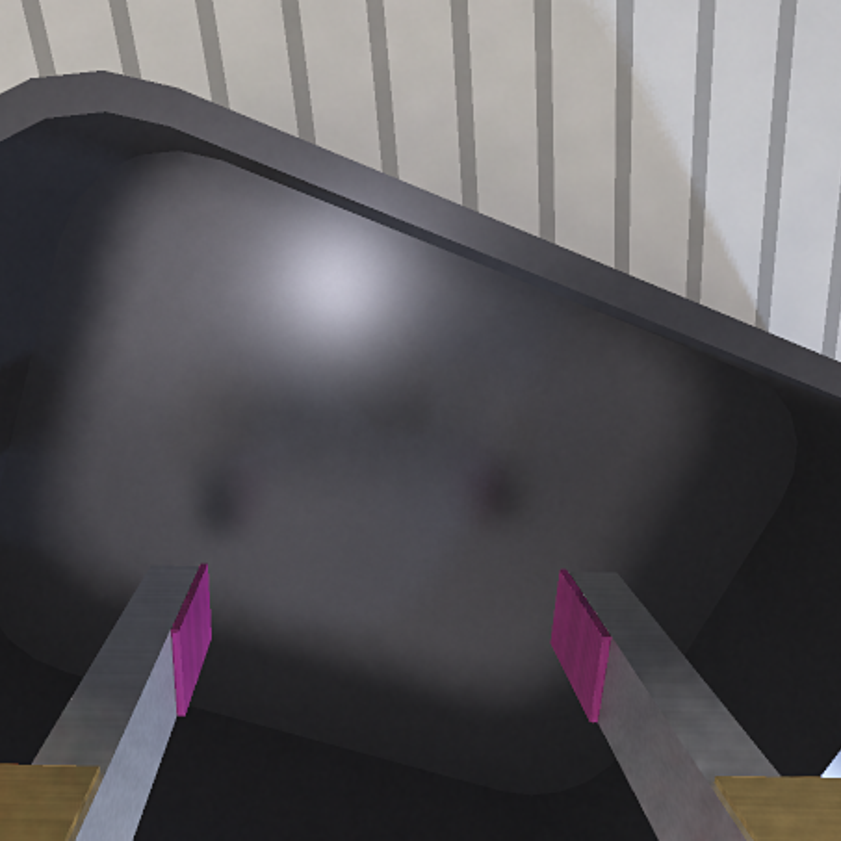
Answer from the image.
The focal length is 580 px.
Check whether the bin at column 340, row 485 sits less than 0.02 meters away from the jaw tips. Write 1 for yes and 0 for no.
0

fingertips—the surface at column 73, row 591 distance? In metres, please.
0.101 meters

